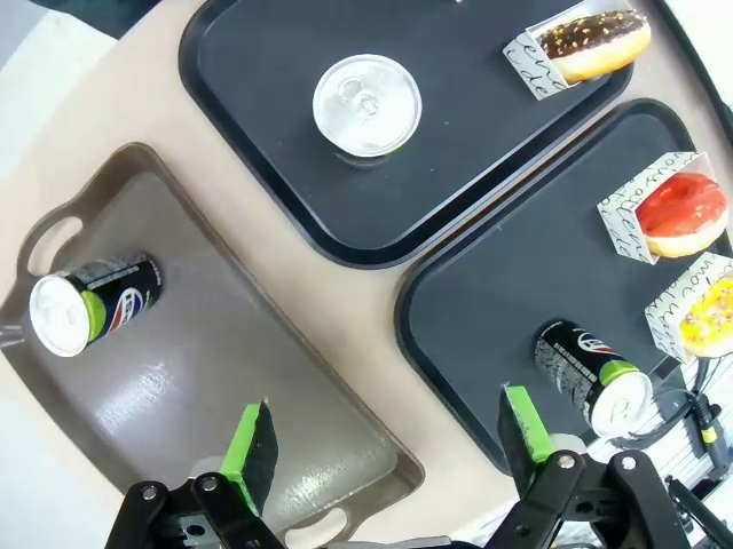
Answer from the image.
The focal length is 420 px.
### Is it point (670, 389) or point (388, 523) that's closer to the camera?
Point (388, 523).

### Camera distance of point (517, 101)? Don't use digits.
Twenty-nine centimetres.

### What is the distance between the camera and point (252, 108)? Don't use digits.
Twenty-nine centimetres.

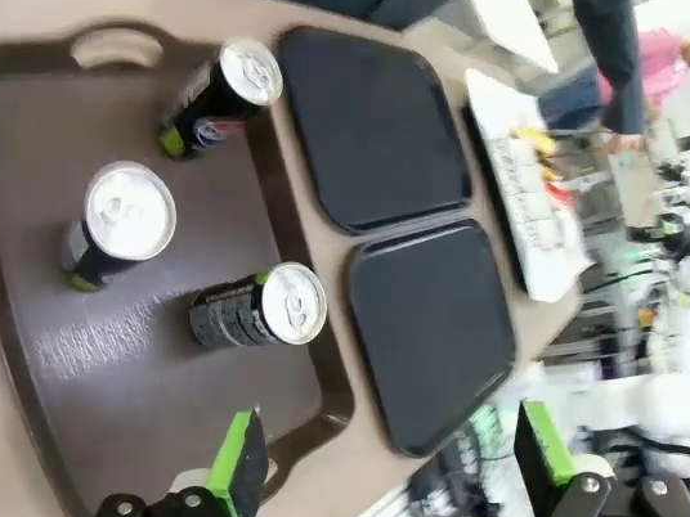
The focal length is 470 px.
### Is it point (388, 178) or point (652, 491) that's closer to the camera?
Point (652, 491).

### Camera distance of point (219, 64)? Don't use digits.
Twenty-nine centimetres.

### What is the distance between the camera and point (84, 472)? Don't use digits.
Twenty-eight centimetres.

